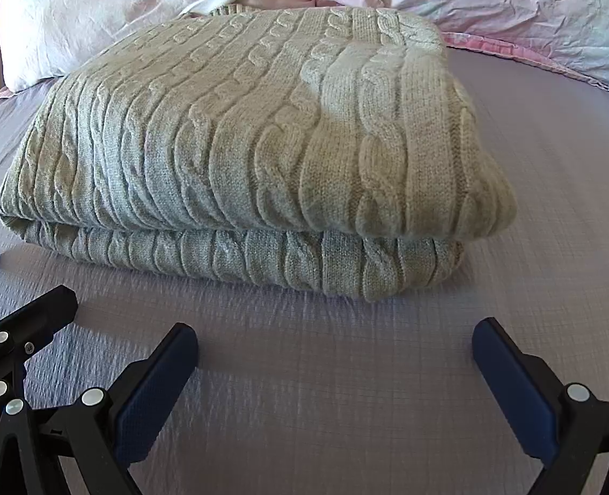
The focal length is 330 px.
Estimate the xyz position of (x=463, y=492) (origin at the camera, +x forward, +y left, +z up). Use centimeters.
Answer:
(8.4, -5.4, -8.9)

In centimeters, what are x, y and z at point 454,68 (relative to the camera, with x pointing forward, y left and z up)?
(20.7, -11.3, 13.7)

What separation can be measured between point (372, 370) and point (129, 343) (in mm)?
99

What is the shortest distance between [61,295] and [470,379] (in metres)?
0.174

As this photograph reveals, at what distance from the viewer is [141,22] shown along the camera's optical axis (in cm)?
24.6

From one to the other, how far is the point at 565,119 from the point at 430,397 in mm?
228

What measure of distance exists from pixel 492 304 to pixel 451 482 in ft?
0.241

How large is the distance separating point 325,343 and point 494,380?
62 millimetres

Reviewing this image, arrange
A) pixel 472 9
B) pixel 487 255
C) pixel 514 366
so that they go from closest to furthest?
pixel 514 366 → pixel 487 255 → pixel 472 9

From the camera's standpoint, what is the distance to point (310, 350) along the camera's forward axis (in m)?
0.118

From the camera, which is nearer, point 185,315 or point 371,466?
point 371,466

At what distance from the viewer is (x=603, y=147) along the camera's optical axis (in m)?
0.164

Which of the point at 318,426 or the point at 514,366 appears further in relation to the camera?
the point at 318,426

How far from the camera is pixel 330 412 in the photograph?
0.348 feet

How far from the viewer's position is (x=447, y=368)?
0.108 metres

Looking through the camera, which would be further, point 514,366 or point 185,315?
point 185,315

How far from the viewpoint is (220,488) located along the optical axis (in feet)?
0.305

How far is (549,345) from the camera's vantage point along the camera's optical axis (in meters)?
0.106

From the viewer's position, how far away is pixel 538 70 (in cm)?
21.2

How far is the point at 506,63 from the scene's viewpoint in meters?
0.215

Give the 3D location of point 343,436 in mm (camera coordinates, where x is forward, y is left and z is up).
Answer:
(101, -12, -66)

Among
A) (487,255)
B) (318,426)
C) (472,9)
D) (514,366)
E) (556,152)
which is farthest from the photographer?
(472,9)

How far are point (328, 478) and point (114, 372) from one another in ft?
0.305
